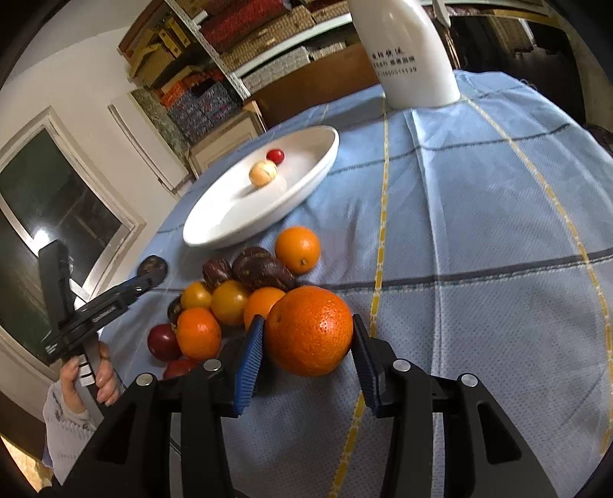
Comparing how far the point at (482, 208) and the point at (392, 374) are from the camera, the farther is the point at (482, 208).
A straight line from the point at (482, 342) to the point at (386, 456) would be 75 millimeters long.
The point at (153, 154) has a depth from the camera of 1194 millimeters.
The distance from the camera to the point at (367, 416) is 100 millimeters.
The depth of the point at (482, 342) is 93 millimeters.
In camera coordinates, the point at (307, 362) has a depth of 96 millimeters.
The point at (386, 456) lies at roughly 81 millimeters from the camera.
Between the point at (367, 416) and the point at (153, 154), the distance is 1710 millimeters.
